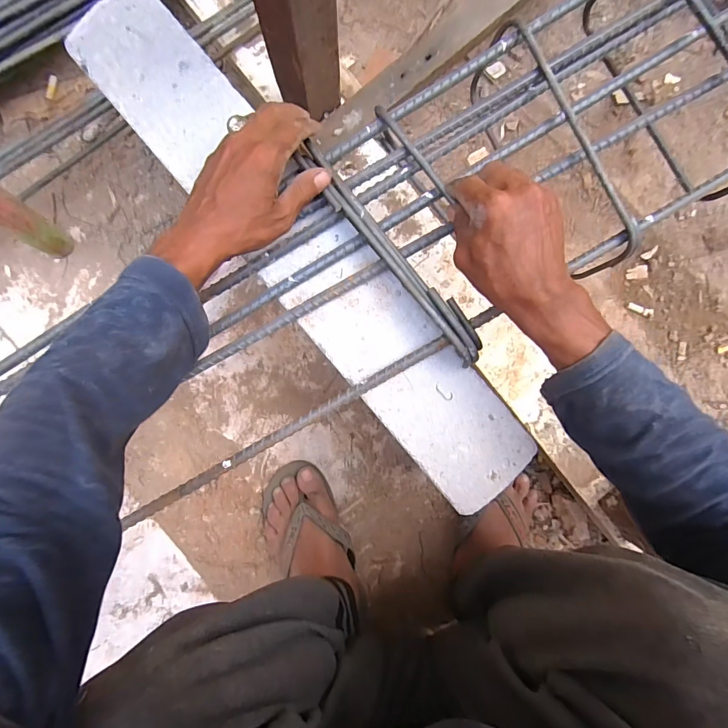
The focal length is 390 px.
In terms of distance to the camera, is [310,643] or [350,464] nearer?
[310,643]

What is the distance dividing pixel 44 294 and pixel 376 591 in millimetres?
637

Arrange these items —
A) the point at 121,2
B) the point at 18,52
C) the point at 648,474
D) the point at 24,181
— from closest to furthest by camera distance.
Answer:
the point at 648,474
the point at 121,2
the point at 18,52
the point at 24,181

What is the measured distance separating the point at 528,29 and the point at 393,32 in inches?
12.50

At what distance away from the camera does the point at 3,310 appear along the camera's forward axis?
0.551 metres

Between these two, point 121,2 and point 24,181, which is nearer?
point 121,2

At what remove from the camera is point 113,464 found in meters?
0.268

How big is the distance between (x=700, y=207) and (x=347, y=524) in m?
0.718

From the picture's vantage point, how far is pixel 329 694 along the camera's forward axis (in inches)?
10.78

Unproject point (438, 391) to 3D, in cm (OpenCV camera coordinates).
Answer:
(7.0, 2.6, 36.8)

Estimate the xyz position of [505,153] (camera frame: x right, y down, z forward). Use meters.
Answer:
(0.132, -0.196, 0.363)

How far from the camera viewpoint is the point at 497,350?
0.511 metres

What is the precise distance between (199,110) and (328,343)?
0.253 m

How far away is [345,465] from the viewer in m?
0.566

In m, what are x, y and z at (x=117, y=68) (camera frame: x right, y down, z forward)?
(-0.232, -0.278, 0.356)

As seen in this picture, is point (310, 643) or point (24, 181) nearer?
point (310, 643)

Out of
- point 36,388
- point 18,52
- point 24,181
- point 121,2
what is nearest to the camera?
point 36,388

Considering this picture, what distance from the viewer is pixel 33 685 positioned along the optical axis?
16.1 centimetres

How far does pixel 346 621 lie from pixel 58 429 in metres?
0.353

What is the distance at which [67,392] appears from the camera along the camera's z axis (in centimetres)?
22.8

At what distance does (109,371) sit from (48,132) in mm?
428

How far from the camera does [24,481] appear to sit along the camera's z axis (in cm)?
21.1

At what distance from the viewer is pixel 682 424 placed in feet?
0.903
